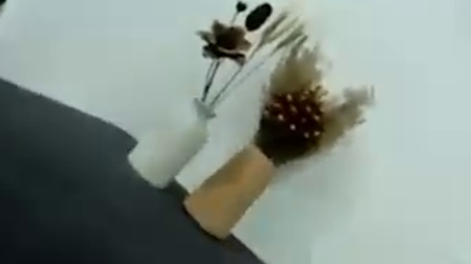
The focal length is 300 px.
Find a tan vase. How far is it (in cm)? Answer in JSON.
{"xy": [220, 201], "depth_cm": 42.9}
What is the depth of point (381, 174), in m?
0.572
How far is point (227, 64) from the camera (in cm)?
58.3
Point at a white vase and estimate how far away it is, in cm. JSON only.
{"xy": [170, 146], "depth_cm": 41.3}
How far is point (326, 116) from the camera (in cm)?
49.6
